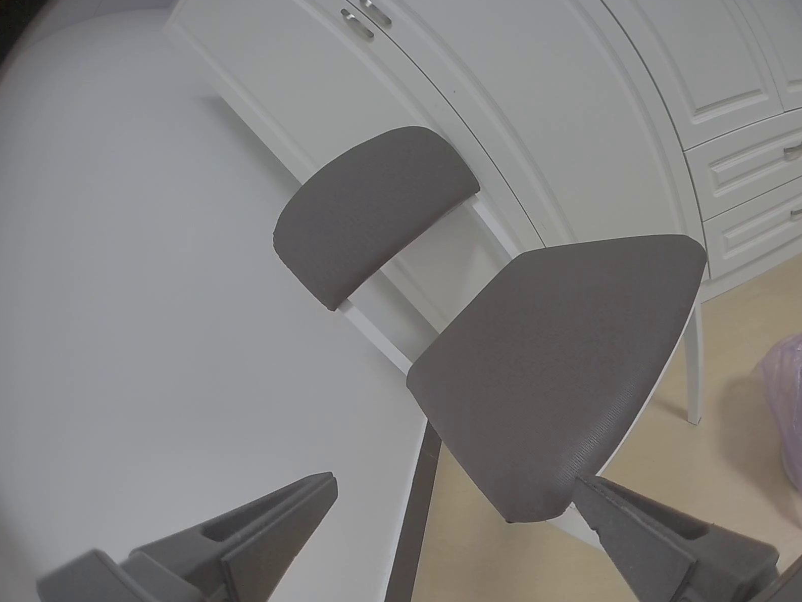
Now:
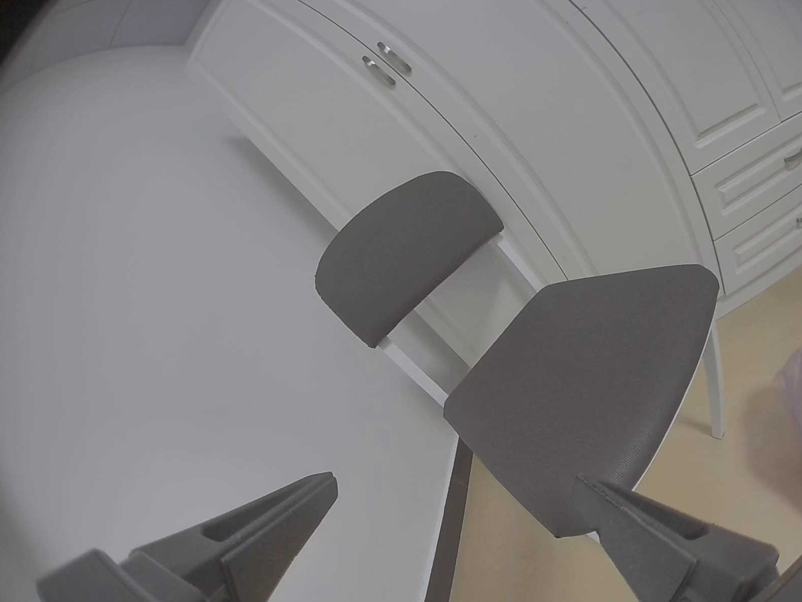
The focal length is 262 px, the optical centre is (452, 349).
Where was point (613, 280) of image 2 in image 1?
[592, 248]
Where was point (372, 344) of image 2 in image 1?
[332, 307]
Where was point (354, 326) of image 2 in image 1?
[313, 287]
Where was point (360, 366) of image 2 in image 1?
[327, 332]
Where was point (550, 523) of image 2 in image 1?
[504, 507]
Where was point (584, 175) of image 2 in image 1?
[570, 139]
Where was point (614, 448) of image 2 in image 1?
[580, 426]
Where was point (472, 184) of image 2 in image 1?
[450, 142]
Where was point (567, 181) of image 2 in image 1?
[551, 145]
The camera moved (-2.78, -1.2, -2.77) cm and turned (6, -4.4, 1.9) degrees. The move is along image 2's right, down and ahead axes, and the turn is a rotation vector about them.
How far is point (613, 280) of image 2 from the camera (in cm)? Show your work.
Same point in image 1: (592, 248)
Lens distortion: too large to triangulate
Depth: about 39.4 cm
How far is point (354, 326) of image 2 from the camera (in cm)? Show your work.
Same point in image 1: (313, 287)
Lens distortion: too large to triangulate
Depth: about 45.0 cm
